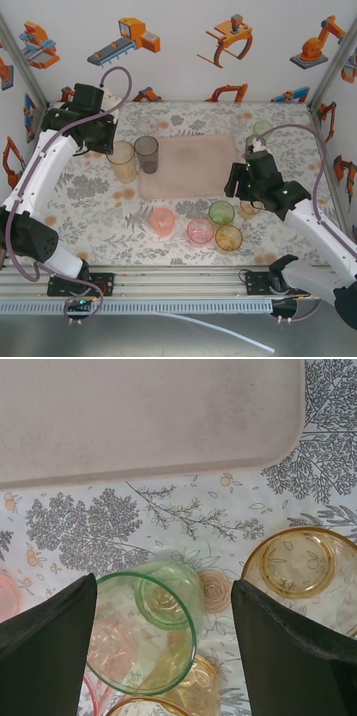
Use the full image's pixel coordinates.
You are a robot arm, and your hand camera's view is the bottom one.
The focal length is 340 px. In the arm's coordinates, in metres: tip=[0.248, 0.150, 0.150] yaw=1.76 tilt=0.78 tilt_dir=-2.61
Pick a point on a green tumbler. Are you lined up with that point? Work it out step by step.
Green tumbler: pixel (149, 633)
Going straight down, the gripper lands at: (217, 543)
Error right in the picture ~ -0.058 m
Error up in the picture ~ -0.086 m
Picture right, in the arm's axes = (cos(yaw), sin(yaw)) = (cos(1.76), sin(1.76)) = (-0.188, 0.982)
Picture up, in the arm's axes = (-sin(yaw), cos(yaw)) = (-0.982, -0.188)
Move = error right * picture right + error up * picture up = -0.058 * (-0.188, 0.982) + (-0.086) * (-0.982, -0.188) = (0.095, -0.041) m
New position = tip + move = (0.248, 0.150) + (0.095, -0.041) = (0.343, 0.109) m
Distance to move = sqrt(0.095**2 + (-0.041)**2) = 0.103 m
Lined up (within 0.02 m)? 0.103 >= 0.02, so no
